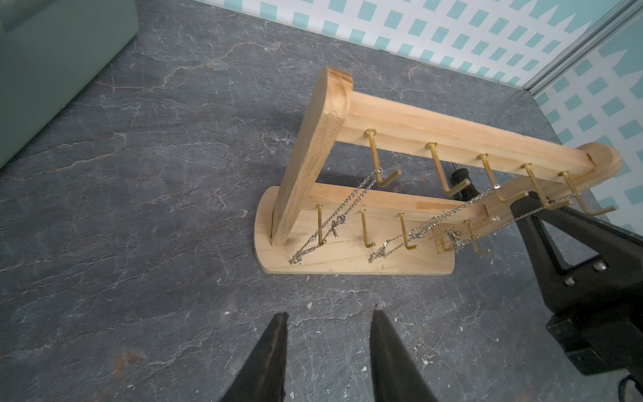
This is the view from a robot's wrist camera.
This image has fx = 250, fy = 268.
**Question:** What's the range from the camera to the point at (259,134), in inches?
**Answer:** 12 inches

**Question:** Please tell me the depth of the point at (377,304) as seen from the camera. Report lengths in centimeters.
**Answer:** 28 centimeters

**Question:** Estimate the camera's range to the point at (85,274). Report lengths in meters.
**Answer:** 0.21 meters

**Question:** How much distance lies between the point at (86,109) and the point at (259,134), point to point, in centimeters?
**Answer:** 17 centimeters

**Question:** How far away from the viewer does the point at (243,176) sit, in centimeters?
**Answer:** 29 centimeters

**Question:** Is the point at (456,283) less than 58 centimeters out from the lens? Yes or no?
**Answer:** yes

